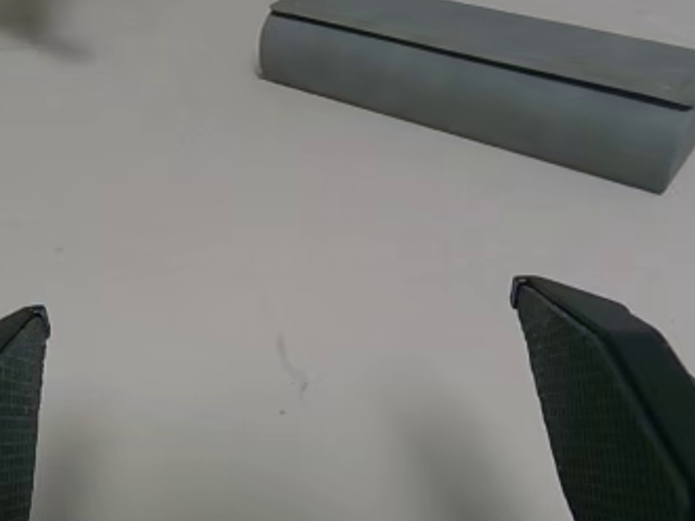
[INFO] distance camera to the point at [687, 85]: 27.4 cm
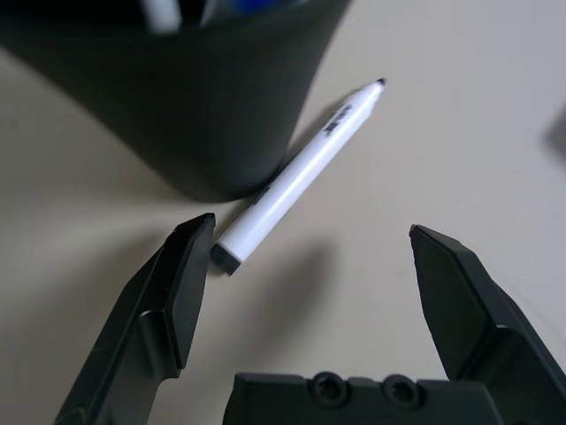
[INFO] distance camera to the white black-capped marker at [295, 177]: 15.7 cm
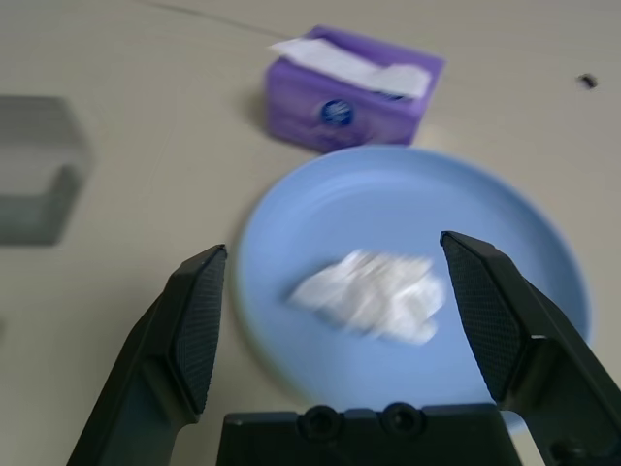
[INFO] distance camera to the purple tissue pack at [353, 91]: 27.3 cm
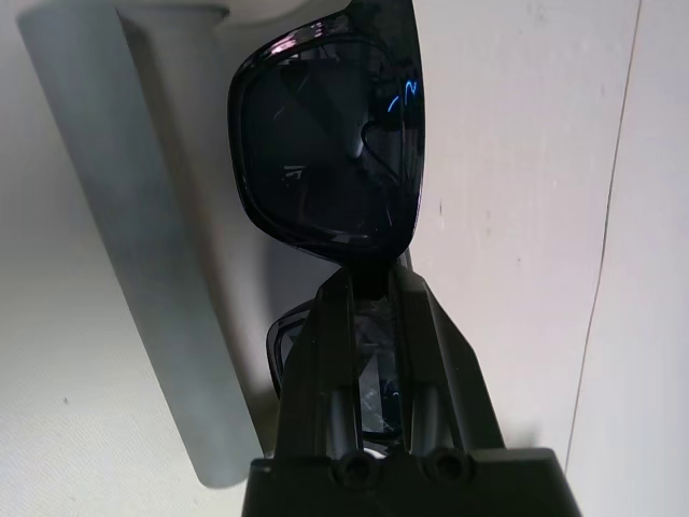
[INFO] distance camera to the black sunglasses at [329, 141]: 11.5 cm
